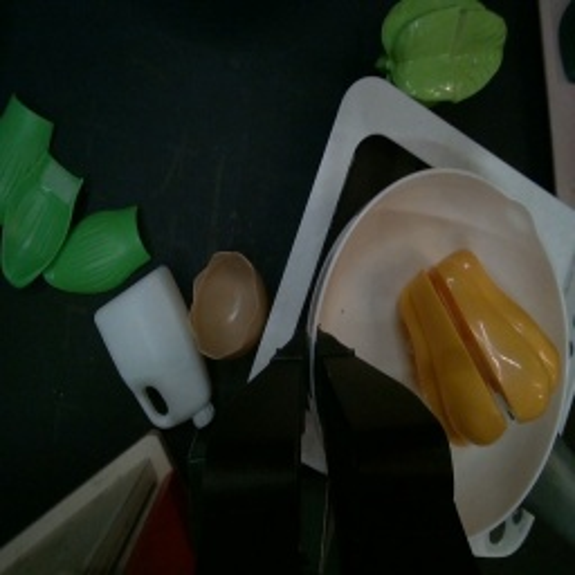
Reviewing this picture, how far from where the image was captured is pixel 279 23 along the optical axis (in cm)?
18.7

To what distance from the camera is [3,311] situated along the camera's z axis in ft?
0.582

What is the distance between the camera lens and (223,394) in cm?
18.7

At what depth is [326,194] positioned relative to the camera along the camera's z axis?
15.2 cm

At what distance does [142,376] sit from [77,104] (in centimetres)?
10.8

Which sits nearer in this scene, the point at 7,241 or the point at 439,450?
the point at 439,450

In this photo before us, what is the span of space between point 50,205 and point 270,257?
109mm

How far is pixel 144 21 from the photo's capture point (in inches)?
7.03

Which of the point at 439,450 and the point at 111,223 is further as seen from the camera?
the point at 111,223

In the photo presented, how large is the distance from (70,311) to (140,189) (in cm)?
6.0

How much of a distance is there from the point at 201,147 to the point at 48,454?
0.473ft

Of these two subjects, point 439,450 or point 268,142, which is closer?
point 439,450

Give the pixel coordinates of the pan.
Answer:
(371,290)

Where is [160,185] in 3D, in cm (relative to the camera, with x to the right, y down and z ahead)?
(-6.7, -4.1, 18.3)

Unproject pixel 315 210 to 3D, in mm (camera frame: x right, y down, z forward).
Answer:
(12, -26, 152)

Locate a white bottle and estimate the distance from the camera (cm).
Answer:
(158, 351), 16.8 cm

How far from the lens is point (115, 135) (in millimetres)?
180

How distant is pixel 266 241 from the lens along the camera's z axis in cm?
18.8

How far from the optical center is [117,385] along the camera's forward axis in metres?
0.184
